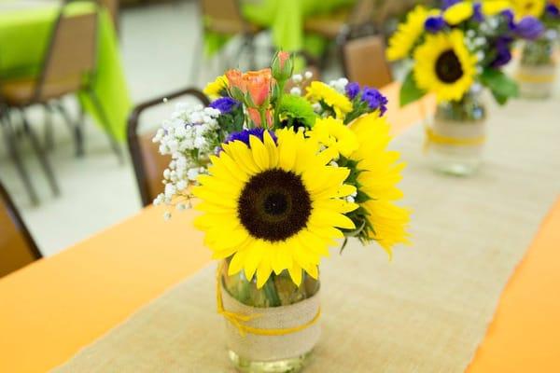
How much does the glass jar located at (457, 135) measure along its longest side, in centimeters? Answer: ~13.2 centimeters
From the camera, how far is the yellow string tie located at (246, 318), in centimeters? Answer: ~86.4 centimeters
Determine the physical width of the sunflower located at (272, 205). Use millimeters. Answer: ~140 millimeters
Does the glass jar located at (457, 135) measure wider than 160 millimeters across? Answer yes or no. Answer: no
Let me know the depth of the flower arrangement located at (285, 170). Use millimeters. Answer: ~793 millimeters
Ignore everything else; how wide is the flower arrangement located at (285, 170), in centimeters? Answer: ~21.8 centimeters
